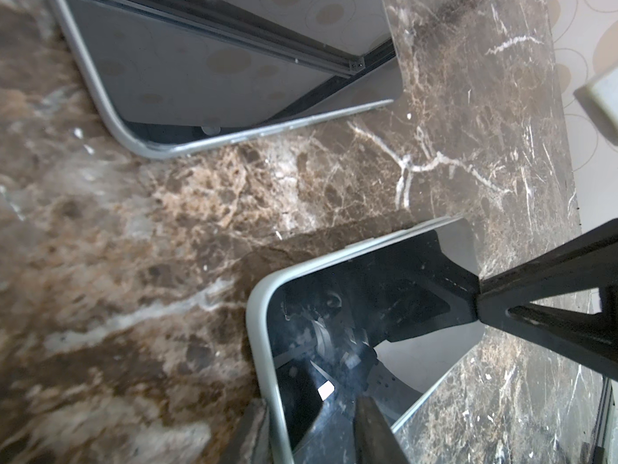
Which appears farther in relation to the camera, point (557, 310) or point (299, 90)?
point (557, 310)

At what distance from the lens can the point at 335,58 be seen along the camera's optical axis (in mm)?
132

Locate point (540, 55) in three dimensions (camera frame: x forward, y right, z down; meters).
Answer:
(0.428, 0.329, -0.232)

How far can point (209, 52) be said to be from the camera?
94 mm

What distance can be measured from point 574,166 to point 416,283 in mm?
617

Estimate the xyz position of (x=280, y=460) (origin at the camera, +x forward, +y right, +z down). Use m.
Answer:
(0.090, -0.009, 0.067)

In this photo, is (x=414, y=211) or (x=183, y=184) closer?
(x=183, y=184)

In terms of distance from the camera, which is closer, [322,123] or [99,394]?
[99,394]

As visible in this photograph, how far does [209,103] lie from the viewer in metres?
0.091

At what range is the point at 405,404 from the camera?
5.03 inches

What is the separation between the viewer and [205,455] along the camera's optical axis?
0.085 meters

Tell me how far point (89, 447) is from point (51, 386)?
0.017 meters

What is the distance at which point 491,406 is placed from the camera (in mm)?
210

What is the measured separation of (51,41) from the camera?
0.246 ft

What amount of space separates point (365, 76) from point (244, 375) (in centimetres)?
13.2

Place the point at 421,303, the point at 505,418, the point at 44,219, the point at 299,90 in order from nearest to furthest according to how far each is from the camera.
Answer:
the point at 44,219, the point at 299,90, the point at 421,303, the point at 505,418

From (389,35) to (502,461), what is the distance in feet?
0.923

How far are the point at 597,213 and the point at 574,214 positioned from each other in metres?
0.109

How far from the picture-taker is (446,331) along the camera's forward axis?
15.5 cm

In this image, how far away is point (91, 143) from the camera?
0.077 meters

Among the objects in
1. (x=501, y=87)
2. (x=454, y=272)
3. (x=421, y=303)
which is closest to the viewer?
(x=421, y=303)

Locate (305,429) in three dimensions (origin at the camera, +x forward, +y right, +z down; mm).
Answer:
(95, -1, 61)

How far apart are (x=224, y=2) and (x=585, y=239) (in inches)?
7.67
